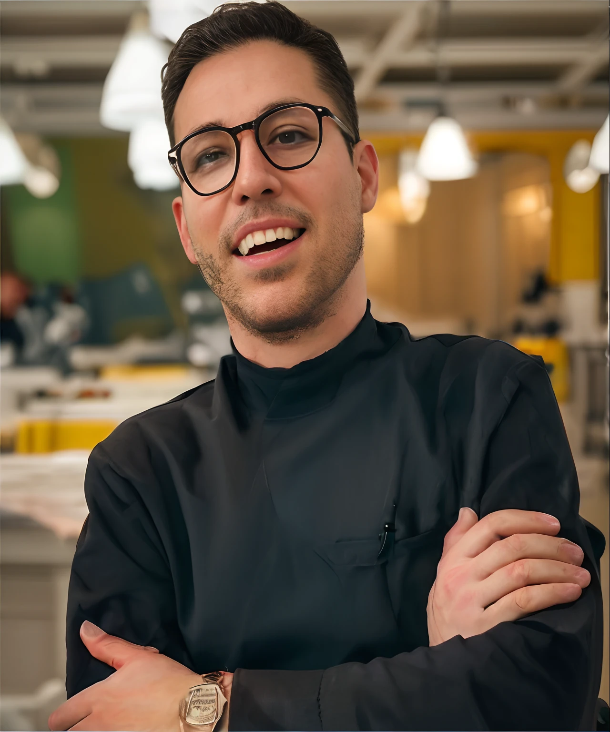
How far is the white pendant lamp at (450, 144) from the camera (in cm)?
320.7
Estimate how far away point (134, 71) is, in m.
1.91
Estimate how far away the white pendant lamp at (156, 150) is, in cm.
212.7
